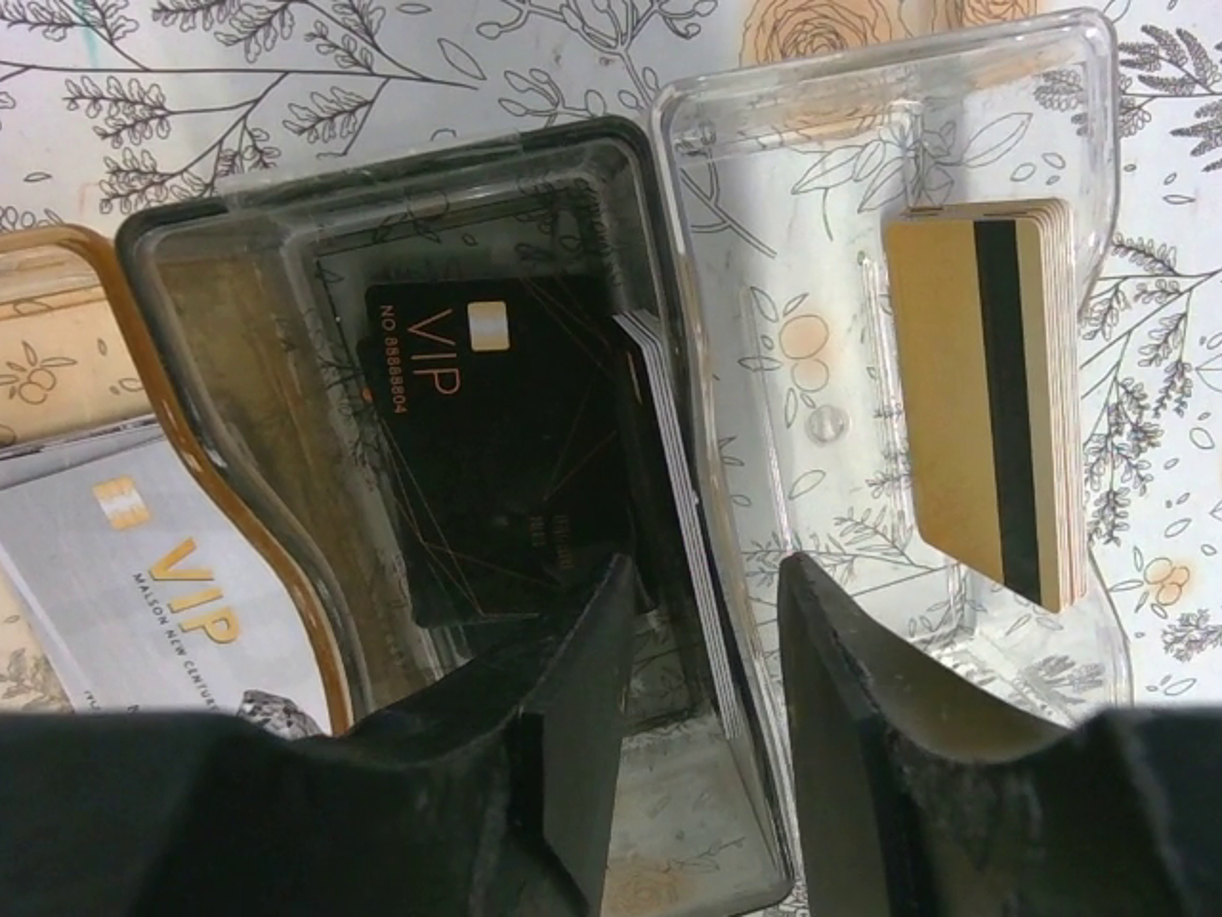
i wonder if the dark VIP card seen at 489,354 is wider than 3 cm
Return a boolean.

true

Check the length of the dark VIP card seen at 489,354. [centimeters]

8.4 cm

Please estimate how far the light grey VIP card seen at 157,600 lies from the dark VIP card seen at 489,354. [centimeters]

9.6 cm

